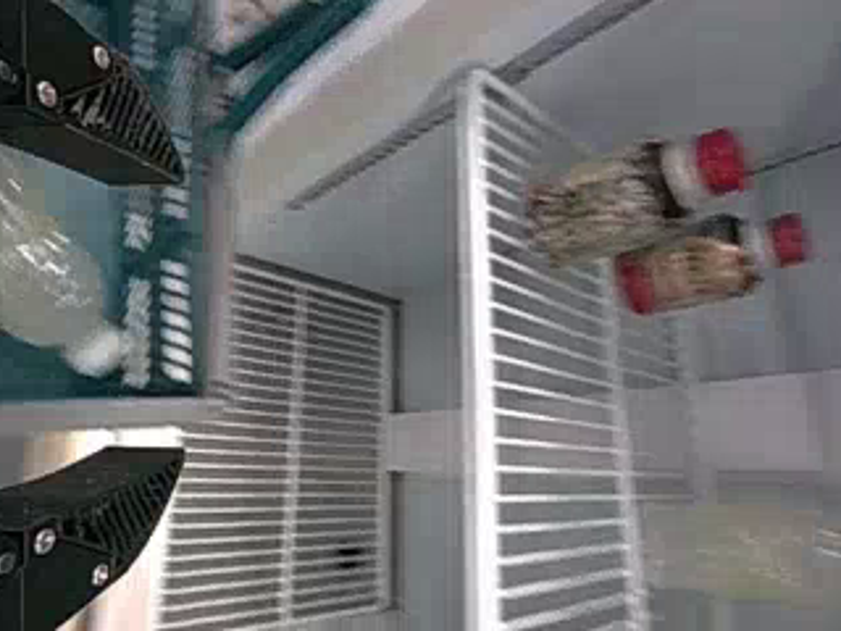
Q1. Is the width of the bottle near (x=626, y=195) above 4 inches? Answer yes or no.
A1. No

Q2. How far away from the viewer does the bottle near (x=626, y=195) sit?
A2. 13 inches

